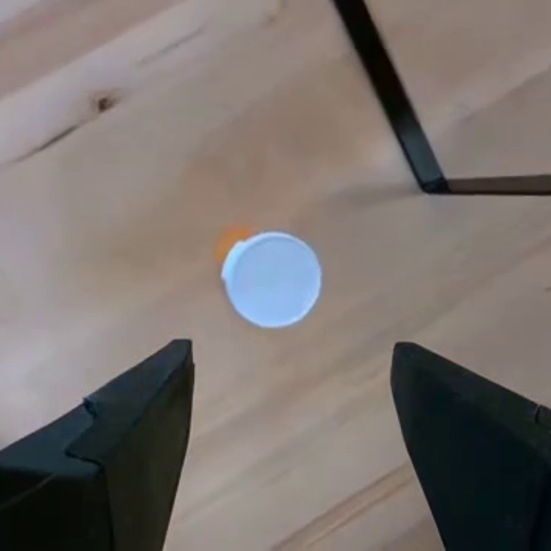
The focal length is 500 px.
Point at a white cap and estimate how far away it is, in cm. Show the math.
Position in the image: (273, 268)
Opposite edges: (271, 233), (271, 326)
Span in pixels = 326 - 233 = 93 px
Actual span ≈ 2.5 cm
Distance from the camera = focal length × actual span / span in pixels = 500 × 2.5 / 93 = 13.4 cm
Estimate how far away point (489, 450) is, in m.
0.070
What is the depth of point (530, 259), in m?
0.211
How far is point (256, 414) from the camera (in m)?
0.200
